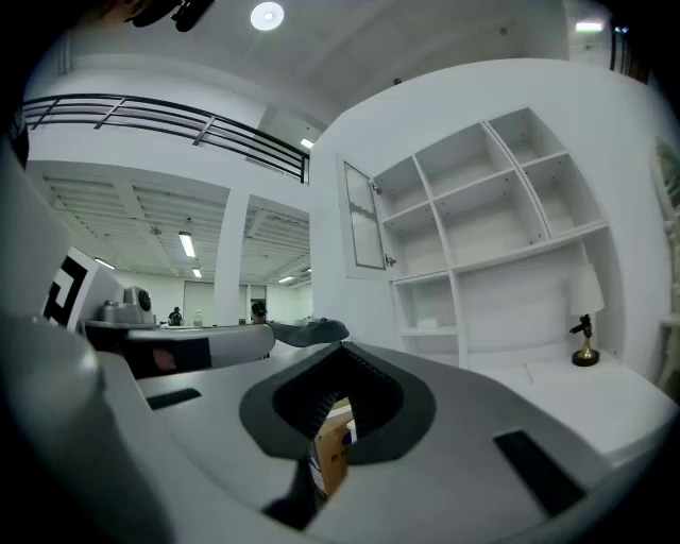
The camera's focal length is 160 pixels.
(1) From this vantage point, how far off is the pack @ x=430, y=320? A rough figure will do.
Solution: About 26 inches.
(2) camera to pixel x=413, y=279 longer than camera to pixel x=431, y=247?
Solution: No.
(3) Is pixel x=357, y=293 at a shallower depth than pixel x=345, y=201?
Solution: No.
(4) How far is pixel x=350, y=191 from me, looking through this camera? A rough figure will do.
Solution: About 27 inches.
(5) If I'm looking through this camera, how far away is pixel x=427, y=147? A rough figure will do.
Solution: About 26 inches.
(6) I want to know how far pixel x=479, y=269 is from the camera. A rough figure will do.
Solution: About 26 inches.
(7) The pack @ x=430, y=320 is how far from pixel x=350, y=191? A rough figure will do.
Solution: About 27 inches.
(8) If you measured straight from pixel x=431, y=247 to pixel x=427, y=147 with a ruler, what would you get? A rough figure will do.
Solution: About 22 inches.
